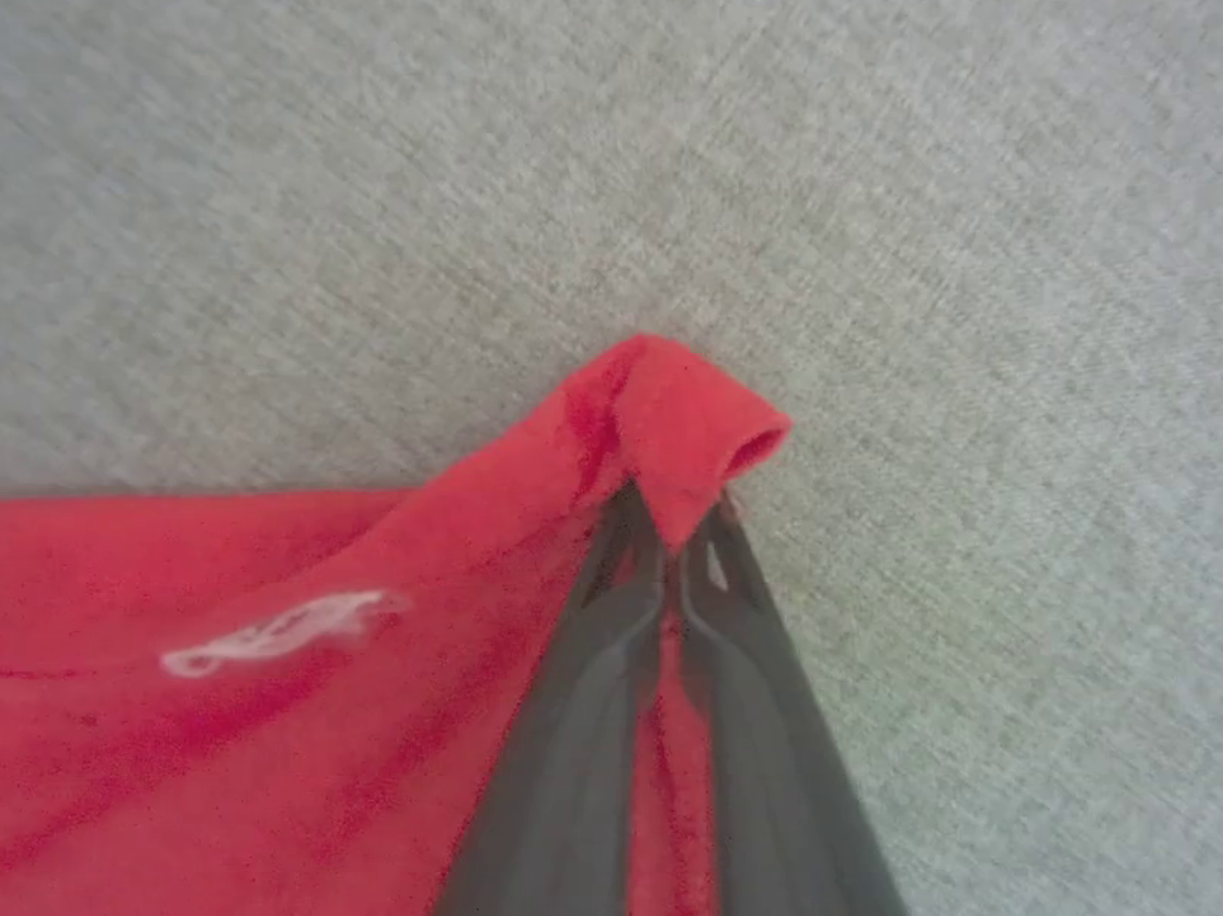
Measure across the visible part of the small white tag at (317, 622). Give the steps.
Real size: about 3.1 cm
Endpoints: (163, 665), (401, 599)
Apparent size = sqrt((401 - 163)^2 + (665 - 599)^2) = 247 px
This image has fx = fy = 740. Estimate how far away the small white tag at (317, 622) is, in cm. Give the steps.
Depth = focal length * real size / apparent size = 740 * 3.1 / 247 = 9.3 cm
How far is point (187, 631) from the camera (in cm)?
9.4
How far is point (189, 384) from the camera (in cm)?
10.2
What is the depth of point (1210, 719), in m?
0.127
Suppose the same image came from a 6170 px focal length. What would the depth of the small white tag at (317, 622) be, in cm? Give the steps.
Depth = focal length * real size / apparent size = 6170 * 3.1 / 247 = 77.4 cm
